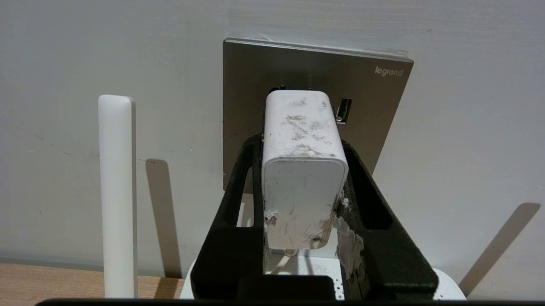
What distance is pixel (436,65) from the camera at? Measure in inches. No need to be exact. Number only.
5

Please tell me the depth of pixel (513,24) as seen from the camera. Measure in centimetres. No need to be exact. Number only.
13

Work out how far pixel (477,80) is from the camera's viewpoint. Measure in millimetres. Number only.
139

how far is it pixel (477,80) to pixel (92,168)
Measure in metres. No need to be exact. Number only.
0.23

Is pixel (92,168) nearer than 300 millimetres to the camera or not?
Yes

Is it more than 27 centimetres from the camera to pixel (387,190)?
No

